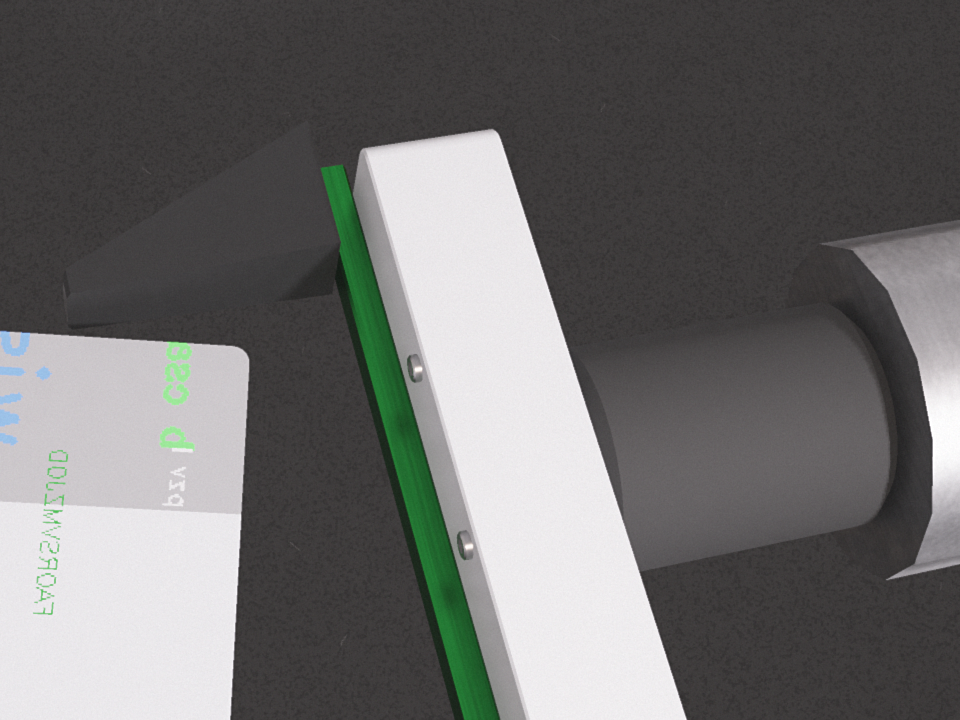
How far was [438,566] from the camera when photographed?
36.1 cm

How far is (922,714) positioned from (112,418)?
105.2cm

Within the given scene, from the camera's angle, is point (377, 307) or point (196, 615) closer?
point (196, 615)

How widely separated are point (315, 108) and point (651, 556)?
4.069 feet

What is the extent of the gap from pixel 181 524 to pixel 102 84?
4.181 ft

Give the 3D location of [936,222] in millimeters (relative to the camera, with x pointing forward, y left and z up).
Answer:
(1525, -334, 100)

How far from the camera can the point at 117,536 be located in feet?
1.18

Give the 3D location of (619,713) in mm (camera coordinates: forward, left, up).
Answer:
(335, -22, -57)

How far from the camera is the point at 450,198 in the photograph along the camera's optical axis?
0.38m

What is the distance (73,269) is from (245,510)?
1048 millimetres

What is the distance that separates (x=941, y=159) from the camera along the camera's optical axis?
1553 millimetres

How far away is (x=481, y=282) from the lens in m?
0.37

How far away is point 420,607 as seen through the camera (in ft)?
4.52

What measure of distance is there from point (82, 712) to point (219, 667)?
0.078 ft

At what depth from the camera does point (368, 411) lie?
1.45 meters

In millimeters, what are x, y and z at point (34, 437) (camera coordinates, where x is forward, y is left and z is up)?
(366, 78, -14)

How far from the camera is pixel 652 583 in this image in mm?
1384

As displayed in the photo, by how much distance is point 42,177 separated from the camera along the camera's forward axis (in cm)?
154.9

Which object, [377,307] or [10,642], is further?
[377,307]

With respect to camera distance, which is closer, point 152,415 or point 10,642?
point 10,642

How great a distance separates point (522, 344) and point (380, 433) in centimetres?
3.3
